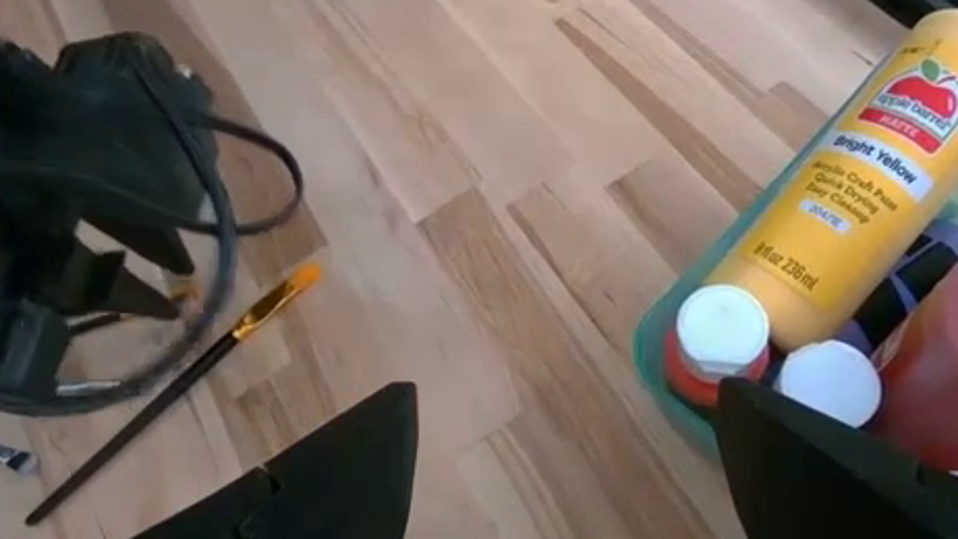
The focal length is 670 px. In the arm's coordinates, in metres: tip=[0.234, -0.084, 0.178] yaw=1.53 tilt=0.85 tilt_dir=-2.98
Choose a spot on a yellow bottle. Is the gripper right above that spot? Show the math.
Yellow bottle: pixel (954, 83)
Spot straight below the gripper: (640, 537)
Error right in the image ≈ 0.122 m
Error up in the image ≈ 0.134 m
Image right, in the arm's axes = (cos(yaw), sin(yaw)) = (cos(1.53), sin(1.53)) = (0.041, 0.999)
Image up, in the arm's axes = (-sin(yaw), cos(yaw)) = (-0.999, 0.041)
Move = error right · image right + error up · image up = 0.122 · (0.041, 0.999) + 0.134 · (-0.999, 0.041) = (-0.129, 0.127) m
Target = tip + move = (0.234, -0.084) + (-0.129, 0.127) = (0.105, 0.043) m
Length of the move = √((-0.129)² + 0.127²) = 0.181 m
Lined up (within 0.02 m)? 0.181 ≥ 0.02, so no
